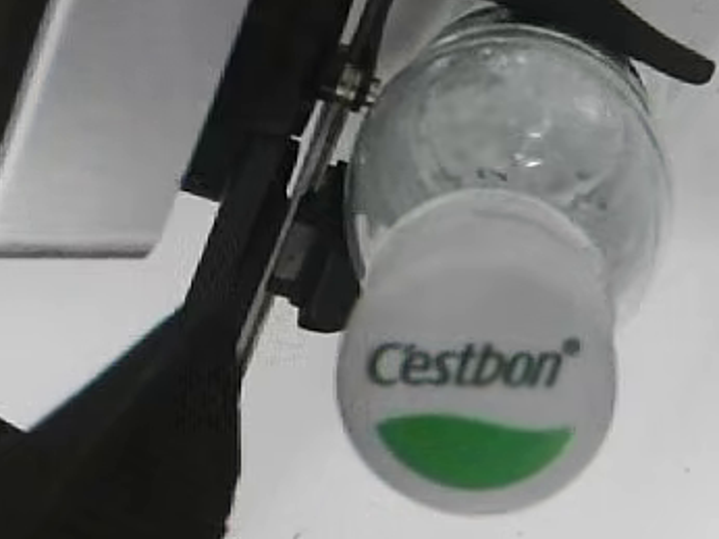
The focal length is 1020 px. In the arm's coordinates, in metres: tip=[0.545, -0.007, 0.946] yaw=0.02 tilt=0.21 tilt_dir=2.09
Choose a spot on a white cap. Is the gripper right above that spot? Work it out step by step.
White cap: pixel (476, 377)
Spot straight below the gripper: (502, 375)
Offset right in the image ≈ -0.002 m
Offset up in the image ≈ 0.004 m
Image right, in the arm's axes = (cos(yaw), sin(yaw)) = (cos(0.02), sin(0.02)) = (1.000, 0.020)
Image up, in the arm's axes = (-sin(yaw), cos(yaw)) = (-0.020, 1.000)
Move = offset right * image right + offset up * image up = -0.002 * (1.000, 0.020) + 0.004 * (-0.020, 1.000) = (-0.002, 0.004) m
Goal = tip + move = (0.545, -0.007) + (-0.002, 0.004) = (0.543, -0.003) m
Distance to move = sqrt((-0.002)^2 + 0.004^2) = 0.004 m
Lined up (within 0.02 m)? 0.004 < 0.02, so yes
